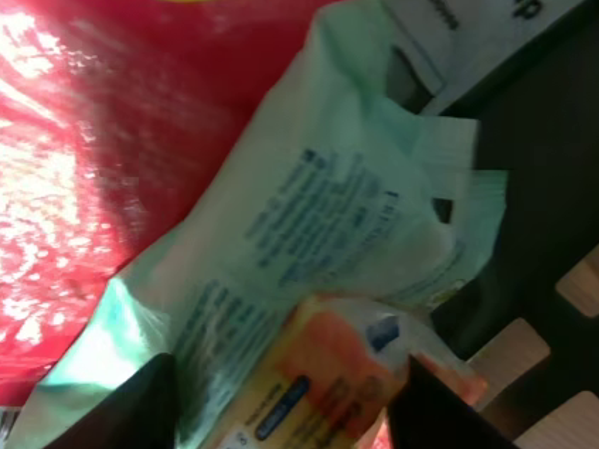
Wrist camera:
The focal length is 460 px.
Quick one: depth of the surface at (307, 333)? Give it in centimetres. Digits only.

8.6

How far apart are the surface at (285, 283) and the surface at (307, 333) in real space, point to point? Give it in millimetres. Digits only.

10

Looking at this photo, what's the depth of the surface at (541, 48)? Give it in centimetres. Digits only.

10.0

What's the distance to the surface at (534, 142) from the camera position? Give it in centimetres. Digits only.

10.9

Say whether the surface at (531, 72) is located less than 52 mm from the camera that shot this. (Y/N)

N

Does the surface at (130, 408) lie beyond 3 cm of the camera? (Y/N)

Y

